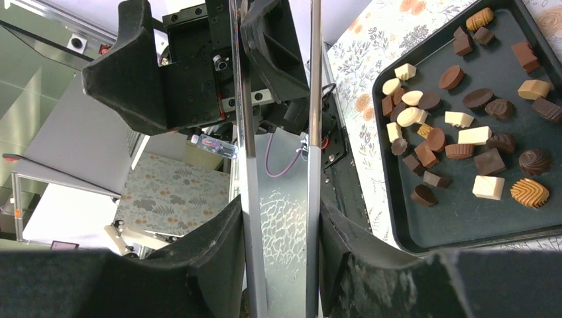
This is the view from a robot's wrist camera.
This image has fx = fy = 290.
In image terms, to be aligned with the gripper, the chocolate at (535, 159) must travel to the left.
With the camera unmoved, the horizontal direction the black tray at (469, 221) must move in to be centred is left.
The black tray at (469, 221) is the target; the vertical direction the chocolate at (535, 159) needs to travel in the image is down.
